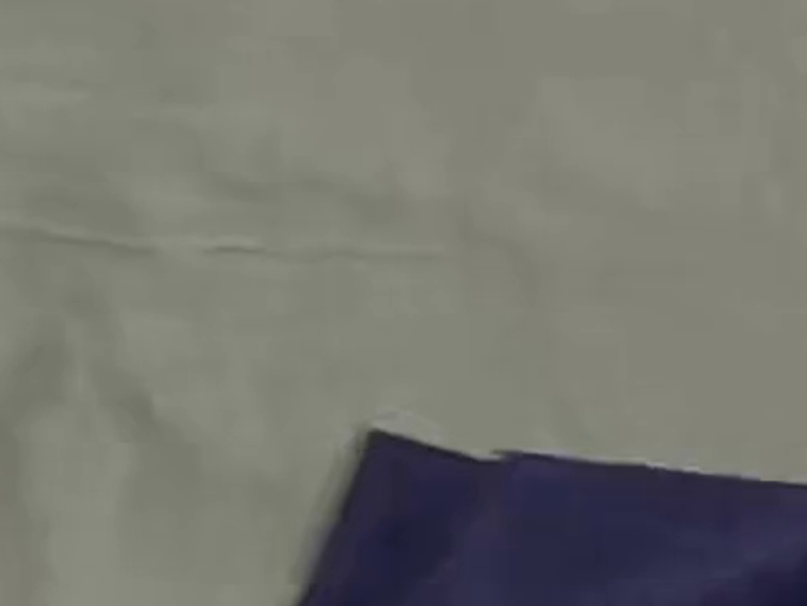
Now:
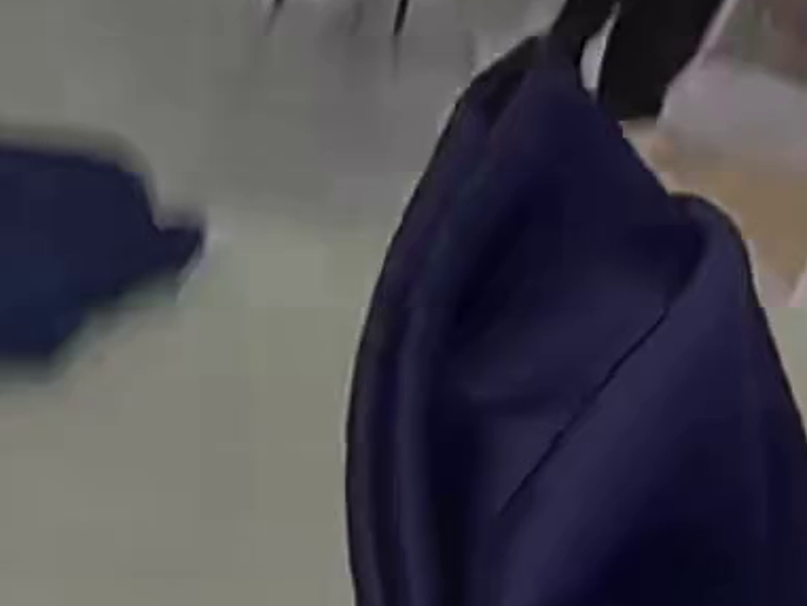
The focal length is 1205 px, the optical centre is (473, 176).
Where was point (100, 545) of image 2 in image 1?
[359, 27]
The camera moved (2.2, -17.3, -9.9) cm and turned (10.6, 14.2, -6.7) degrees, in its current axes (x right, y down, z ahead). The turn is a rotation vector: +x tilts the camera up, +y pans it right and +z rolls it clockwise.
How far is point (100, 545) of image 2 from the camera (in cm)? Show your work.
In image 1: (359, 27)
Lens distortion: too large to triangulate
Depth by eye ≈ 58.2 cm
